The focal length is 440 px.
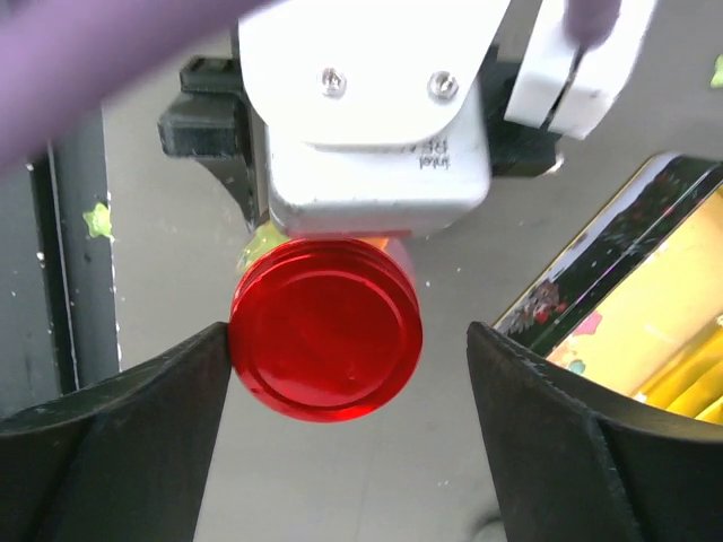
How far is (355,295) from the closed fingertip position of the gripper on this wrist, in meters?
0.020

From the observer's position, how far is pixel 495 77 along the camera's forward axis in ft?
0.266

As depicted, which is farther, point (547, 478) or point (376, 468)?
point (376, 468)

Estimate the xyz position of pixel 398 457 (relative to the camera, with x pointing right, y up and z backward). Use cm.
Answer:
(2.8, -13.7, -32.9)

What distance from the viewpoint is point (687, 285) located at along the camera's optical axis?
10.91 inches

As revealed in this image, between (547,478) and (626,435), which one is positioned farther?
(547,478)

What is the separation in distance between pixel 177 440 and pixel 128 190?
7.65 inches

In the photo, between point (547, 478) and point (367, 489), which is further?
point (367, 489)

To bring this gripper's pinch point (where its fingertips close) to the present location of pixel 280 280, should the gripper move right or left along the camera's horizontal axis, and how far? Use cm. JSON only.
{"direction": "left", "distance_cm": 2.0}

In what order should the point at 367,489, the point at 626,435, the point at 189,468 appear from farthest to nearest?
the point at 367,489 → the point at 189,468 → the point at 626,435

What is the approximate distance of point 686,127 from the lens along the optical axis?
244mm

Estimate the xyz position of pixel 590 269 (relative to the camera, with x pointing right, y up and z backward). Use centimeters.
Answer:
(12.5, 0.3, -24.1)

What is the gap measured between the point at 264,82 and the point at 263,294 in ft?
0.237

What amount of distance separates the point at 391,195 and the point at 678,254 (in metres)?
0.269

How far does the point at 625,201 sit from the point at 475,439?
0.629 feet

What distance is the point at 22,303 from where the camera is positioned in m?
0.274

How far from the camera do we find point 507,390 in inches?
4.47

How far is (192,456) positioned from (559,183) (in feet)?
0.770

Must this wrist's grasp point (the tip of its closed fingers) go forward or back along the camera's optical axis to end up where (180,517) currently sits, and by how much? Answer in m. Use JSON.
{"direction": "back", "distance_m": 0.044}

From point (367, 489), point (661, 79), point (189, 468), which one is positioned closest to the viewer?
point (189, 468)

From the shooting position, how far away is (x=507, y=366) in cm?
11.3

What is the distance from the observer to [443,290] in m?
0.279

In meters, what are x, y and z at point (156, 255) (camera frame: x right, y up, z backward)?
(-0.124, 0.011, -0.266)

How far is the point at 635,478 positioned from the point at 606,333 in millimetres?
256

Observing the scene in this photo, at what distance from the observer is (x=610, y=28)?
0.062 m

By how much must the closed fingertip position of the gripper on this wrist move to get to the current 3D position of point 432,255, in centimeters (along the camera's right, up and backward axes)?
(4.7, 3.2, -12.1)

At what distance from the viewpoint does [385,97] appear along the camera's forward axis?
7.5 centimetres
